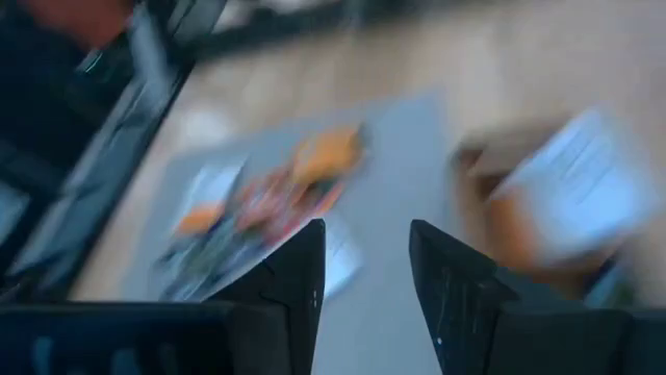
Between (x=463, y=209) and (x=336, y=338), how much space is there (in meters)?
0.143

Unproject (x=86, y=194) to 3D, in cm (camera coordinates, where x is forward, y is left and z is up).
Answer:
(47.2, 34.7, -0.9)

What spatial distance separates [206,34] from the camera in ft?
1.914

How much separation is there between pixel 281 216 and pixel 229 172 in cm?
10.7

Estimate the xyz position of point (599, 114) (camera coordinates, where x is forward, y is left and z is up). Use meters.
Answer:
(0.285, -0.229, 0.063)

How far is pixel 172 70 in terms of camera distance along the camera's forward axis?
22.33 inches

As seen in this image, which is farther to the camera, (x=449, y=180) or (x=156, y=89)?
(x=156, y=89)

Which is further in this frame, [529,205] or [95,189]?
[95,189]

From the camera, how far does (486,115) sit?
12.72 inches

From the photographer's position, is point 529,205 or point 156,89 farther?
point 156,89

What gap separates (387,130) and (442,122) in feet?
0.183

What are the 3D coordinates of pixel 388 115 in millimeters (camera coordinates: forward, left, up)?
(366, -61, 79)

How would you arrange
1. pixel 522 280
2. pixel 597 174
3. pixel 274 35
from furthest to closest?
pixel 274 35 → pixel 597 174 → pixel 522 280

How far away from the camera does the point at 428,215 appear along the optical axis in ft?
0.947

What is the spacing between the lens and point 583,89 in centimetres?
30.4

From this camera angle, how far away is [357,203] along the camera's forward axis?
318 mm

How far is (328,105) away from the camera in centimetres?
40.8

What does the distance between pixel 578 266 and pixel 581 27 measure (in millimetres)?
277

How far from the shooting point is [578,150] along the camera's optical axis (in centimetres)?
20.9

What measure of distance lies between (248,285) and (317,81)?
0.408m

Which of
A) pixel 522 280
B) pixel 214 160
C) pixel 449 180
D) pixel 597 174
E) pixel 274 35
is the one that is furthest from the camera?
pixel 274 35

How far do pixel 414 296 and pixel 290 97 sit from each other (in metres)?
0.298

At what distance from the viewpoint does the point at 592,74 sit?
0.309m
